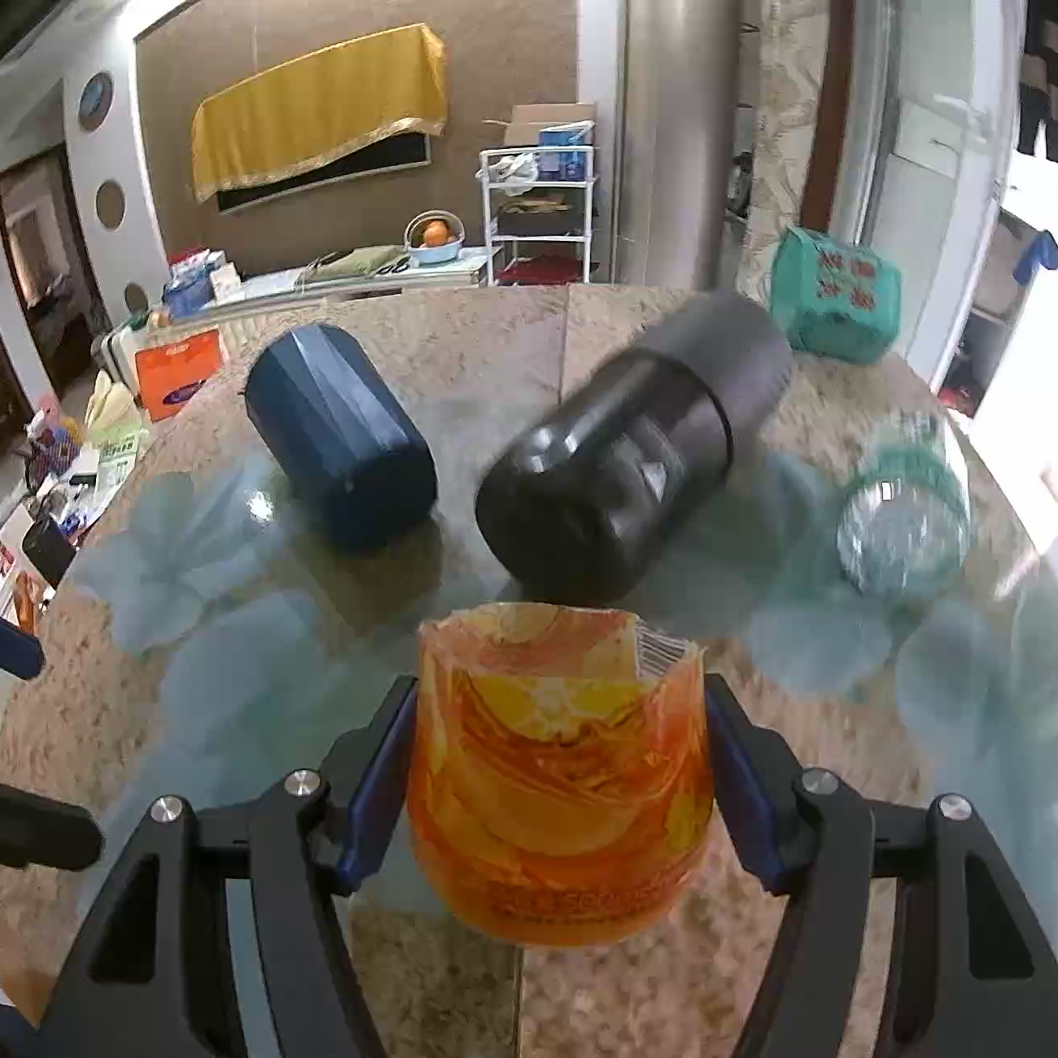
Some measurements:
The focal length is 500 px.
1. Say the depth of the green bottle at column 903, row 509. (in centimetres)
I'd say 17.2 centimetres.
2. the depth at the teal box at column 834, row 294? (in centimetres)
Maybe 30.4 centimetres.
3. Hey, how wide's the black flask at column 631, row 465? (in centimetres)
About 7.1 centimetres, judging by the image.
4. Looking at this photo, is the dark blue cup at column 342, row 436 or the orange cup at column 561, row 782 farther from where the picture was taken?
I'd go with the dark blue cup.
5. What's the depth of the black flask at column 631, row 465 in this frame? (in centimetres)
Approximately 17.0 centimetres.
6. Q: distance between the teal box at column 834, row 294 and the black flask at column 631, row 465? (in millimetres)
Best guess: 285 millimetres.
